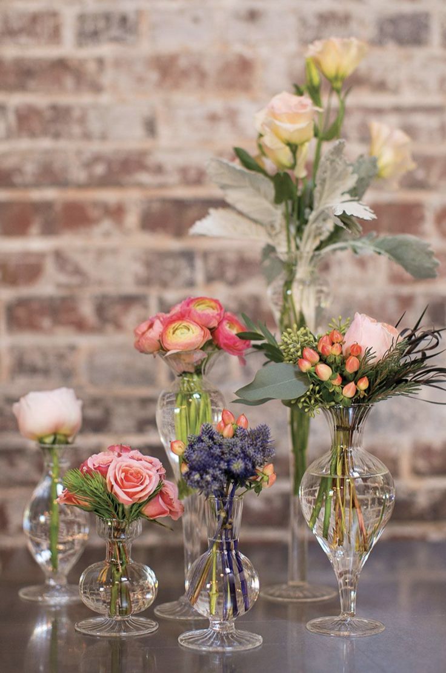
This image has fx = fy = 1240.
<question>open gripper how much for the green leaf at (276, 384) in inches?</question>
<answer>1.3 inches or so.</answer>
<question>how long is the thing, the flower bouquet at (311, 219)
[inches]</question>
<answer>around 22.9 inches</answer>
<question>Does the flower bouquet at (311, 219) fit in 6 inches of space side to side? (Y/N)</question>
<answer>N.</answer>
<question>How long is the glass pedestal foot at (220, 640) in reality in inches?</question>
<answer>2.9 inches.</answer>
